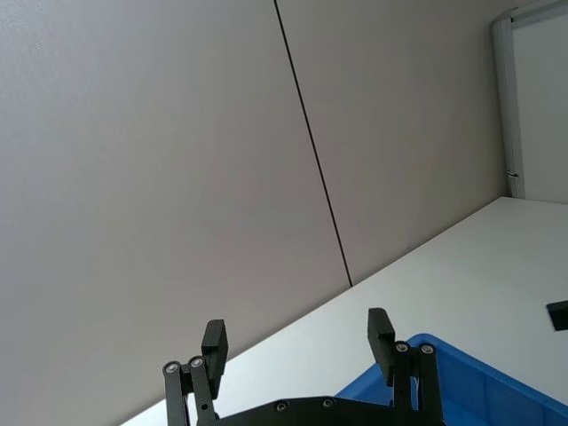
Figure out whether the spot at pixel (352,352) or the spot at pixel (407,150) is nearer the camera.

The spot at pixel (352,352).

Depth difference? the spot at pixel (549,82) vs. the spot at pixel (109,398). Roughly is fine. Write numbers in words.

Six inches.

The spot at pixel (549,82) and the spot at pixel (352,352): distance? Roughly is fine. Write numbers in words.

Twenty-two inches.

